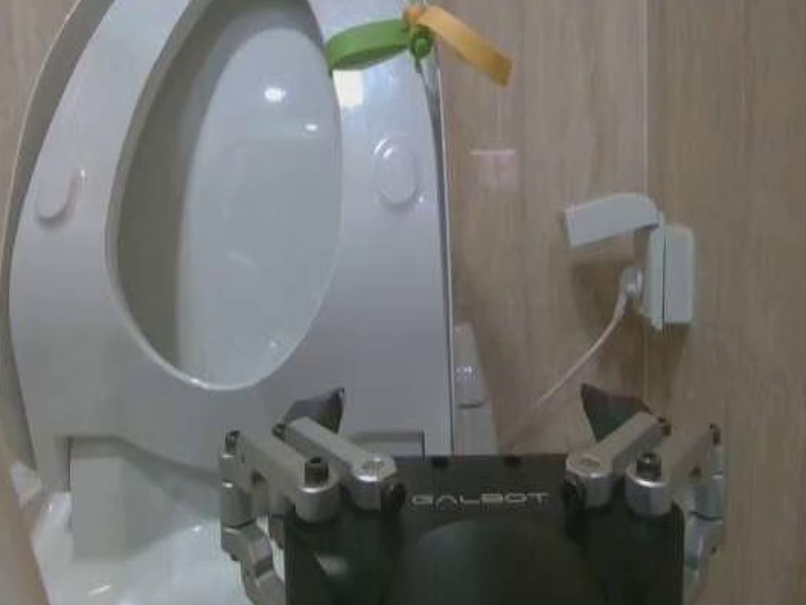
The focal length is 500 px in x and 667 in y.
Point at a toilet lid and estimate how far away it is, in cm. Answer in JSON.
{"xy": [226, 250], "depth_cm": 49.4}
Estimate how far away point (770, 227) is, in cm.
47.0
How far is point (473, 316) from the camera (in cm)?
78.2
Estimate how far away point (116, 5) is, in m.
0.481
